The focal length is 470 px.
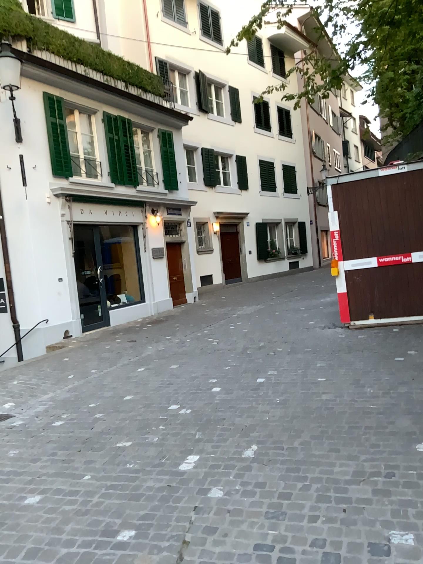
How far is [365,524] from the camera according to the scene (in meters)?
2.31

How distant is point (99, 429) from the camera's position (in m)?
4.15

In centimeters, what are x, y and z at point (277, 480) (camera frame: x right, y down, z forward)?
(41, 124, 284)

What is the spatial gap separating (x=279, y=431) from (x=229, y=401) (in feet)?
3.32

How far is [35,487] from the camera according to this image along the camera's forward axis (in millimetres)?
3139

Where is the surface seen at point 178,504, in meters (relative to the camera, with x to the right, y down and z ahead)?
(-0.18, 1.31, 2.69)

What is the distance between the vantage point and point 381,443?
127 inches

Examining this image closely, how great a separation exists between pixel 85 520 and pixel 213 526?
75 cm

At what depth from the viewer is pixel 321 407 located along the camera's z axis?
407 cm

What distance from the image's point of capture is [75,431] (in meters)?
4.16

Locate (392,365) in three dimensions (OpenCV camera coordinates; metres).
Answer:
(1.87, 0.93, 4.84)

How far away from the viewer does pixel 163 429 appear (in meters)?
3.98

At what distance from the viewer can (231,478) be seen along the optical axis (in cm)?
293

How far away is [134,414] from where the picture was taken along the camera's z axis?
4.48 metres
